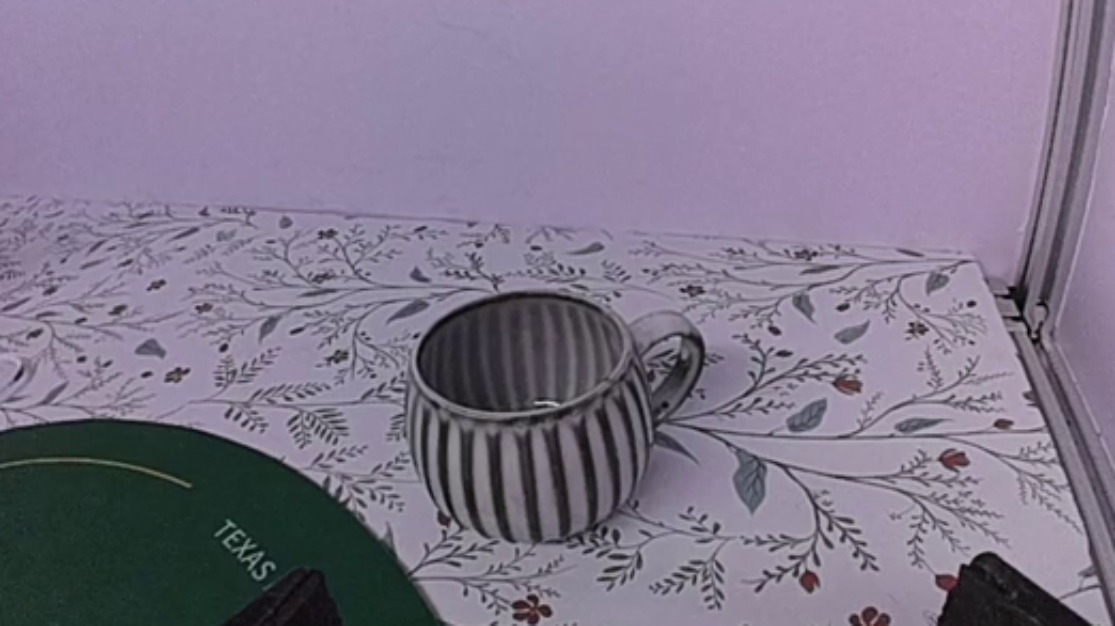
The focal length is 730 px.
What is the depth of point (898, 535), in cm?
27.4
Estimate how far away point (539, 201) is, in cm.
54.4
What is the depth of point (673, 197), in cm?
52.2
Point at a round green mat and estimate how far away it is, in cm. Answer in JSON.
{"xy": [118, 586], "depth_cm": 23.4}
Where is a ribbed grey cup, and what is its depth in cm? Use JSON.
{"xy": [528, 415], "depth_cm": 24.1}
